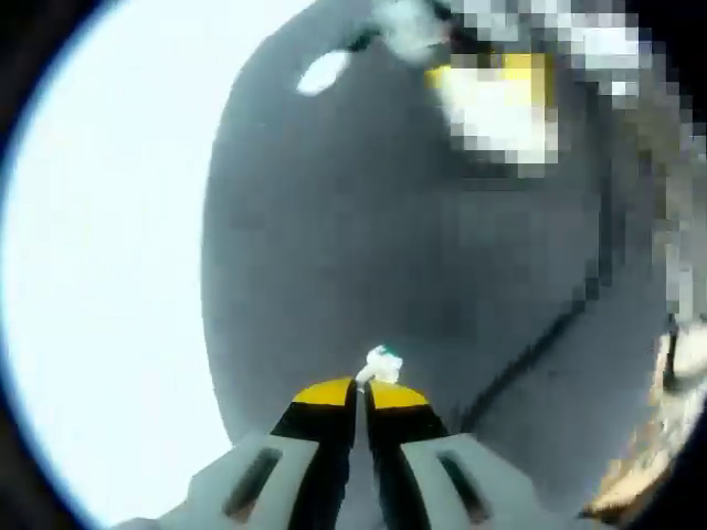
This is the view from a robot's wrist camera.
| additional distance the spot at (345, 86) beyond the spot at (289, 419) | 4.6 inches |
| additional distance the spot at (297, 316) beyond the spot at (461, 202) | 3.5 inches |
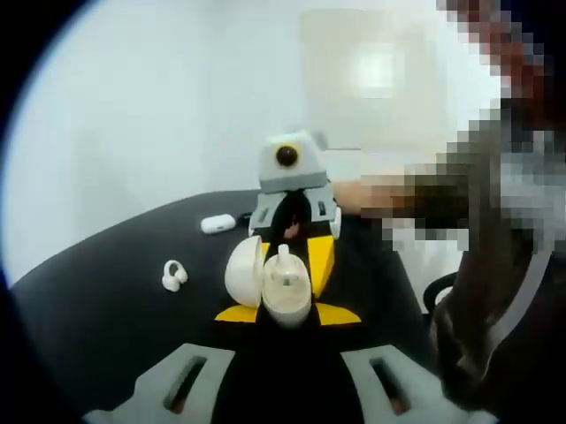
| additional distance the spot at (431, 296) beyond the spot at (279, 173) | 5.2 inches |
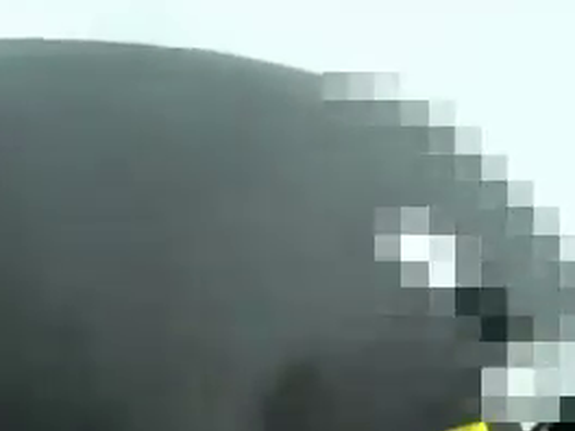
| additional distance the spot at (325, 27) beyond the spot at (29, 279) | 18.7 inches |
